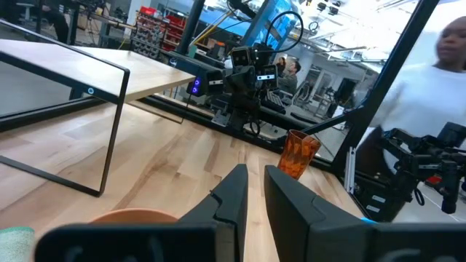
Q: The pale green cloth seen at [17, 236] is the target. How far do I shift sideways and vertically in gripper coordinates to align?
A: 22.2cm to the left, 11.6cm down
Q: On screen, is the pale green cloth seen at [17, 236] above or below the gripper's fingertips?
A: below
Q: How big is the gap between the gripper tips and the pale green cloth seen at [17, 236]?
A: 26.3cm
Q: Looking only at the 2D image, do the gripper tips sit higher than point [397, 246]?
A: yes
